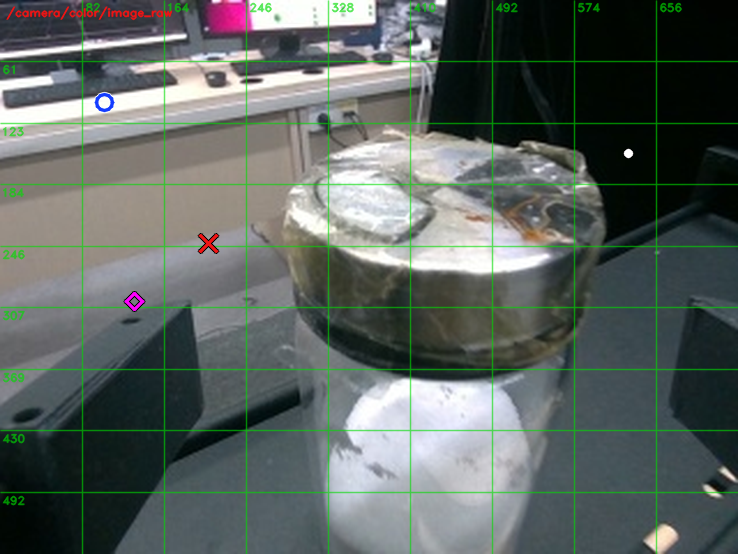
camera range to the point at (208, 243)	220 cm
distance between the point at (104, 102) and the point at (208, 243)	88 cm
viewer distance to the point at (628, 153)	103 cm
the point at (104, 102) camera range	138 cm
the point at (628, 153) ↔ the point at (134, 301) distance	168 cm
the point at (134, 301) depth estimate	187 cm
